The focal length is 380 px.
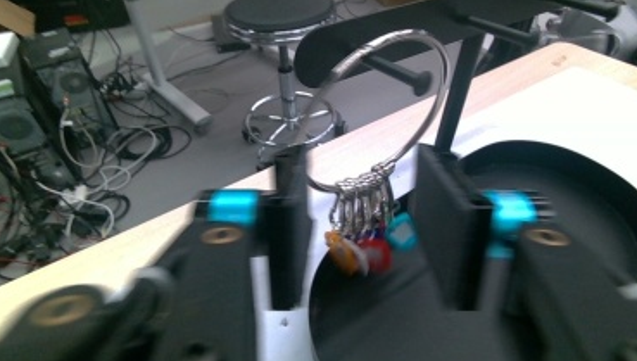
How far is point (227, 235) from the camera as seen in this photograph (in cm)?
7.4

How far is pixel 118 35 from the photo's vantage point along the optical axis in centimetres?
215.4

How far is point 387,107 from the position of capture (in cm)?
158.8

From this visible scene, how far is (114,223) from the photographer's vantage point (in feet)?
3.81

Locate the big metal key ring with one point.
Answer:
[422, 109]

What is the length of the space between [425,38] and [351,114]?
4.595 ft

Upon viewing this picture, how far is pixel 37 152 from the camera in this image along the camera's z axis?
3.851ft

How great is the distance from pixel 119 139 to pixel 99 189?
0.26 m

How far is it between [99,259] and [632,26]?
2008 millimetres

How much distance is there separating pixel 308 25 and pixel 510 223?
0.98 metres

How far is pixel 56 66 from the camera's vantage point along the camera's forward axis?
4.040 ft

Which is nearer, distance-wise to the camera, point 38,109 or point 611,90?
point 611,90

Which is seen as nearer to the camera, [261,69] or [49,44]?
[49,44]

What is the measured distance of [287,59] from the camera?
1.16 metres

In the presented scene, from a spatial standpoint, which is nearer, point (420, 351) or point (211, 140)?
point (420, 351)

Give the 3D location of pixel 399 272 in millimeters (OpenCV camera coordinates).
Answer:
(62, 70, 286)

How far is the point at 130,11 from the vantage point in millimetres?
1392

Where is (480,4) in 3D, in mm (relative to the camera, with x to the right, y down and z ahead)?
(81, -88, 181)
